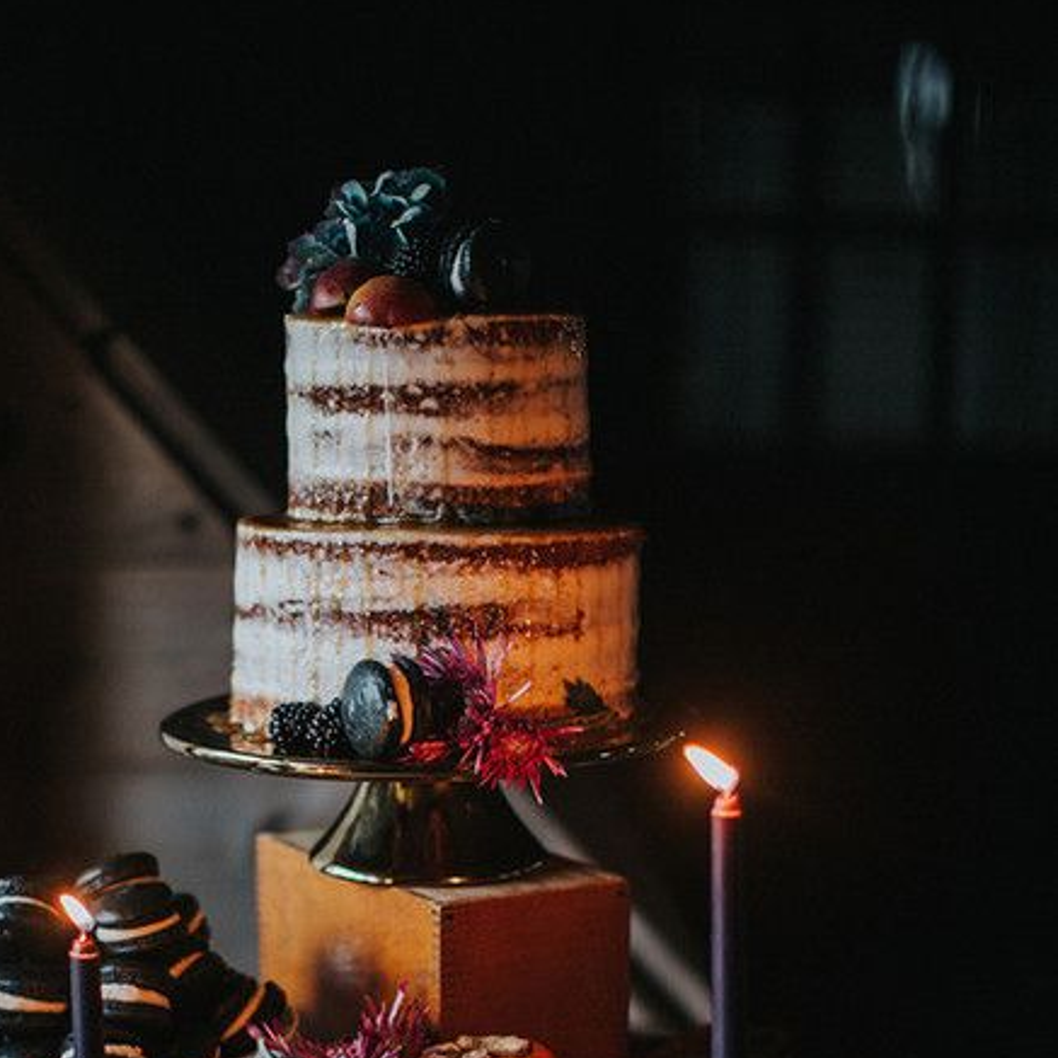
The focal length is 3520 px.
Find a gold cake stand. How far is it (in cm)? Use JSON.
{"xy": [420, 797], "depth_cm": 183.5}
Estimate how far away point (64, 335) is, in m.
2.124
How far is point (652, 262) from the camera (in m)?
2.083
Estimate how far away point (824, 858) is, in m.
2.156
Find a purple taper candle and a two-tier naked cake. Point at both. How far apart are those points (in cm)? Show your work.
Purple taper candle: at (729, 1056), depth ~ 152.2 cm
Two-tier naked cake: at (429, 490), depth ~ 174.5 cm
Offset across the image ~ 30.3 cm
Depth offset = 174.5 - 152.2 = 22.3 cm
Distance = sqrt(offset across the image**2 + depth offset**2) = sqrt(30.3**2 + 22.3**2) = 37.6 cm
